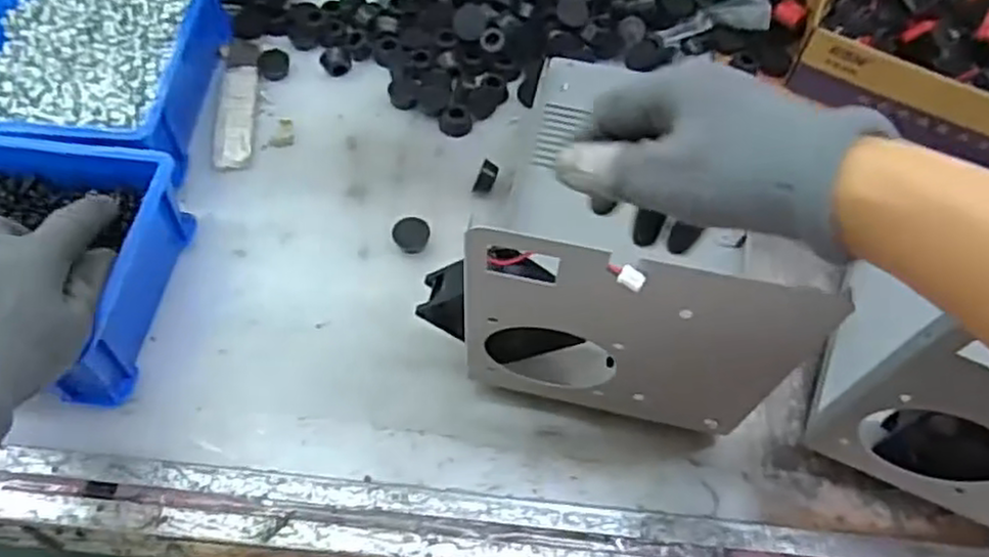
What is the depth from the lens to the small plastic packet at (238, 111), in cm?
54.1
